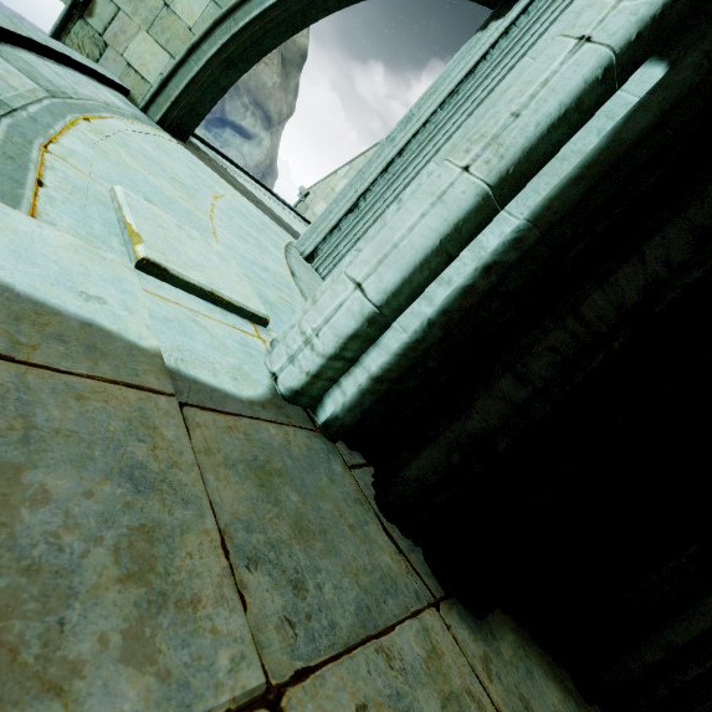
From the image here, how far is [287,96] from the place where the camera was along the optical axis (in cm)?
4565

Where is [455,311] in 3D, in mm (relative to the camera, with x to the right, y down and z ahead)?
(418, -190, 1654)

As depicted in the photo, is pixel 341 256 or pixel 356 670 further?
pixel 341 256

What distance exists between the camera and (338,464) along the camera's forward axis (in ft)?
5.71

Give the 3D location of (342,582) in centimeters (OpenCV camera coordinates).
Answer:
(-4, 67, 121)

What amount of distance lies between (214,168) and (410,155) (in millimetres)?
2959

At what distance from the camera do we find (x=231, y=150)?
137ft

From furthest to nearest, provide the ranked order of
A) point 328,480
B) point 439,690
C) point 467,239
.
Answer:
1. point 467,239
2. point 328,480
3. point 439,690

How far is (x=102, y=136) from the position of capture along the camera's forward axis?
2923 millimetres

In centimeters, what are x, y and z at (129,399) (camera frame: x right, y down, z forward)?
(-62, 12, 110)

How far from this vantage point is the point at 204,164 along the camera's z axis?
17.9 ft

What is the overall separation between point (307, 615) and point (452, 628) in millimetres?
664

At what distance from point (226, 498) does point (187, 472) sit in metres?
0.14

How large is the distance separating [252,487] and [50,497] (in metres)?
0.55

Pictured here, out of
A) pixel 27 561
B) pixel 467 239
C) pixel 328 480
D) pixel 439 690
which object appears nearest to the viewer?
pixel 27 561

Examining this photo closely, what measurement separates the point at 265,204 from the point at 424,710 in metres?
7.33

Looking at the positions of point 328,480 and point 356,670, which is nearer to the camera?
point 356,670

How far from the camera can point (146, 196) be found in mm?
2594

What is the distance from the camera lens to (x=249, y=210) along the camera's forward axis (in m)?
5.26

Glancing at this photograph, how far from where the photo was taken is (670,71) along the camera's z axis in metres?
1.42

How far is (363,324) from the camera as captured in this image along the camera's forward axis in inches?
68.5

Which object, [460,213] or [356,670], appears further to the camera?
[460,213]

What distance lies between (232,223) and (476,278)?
3049 millimetres
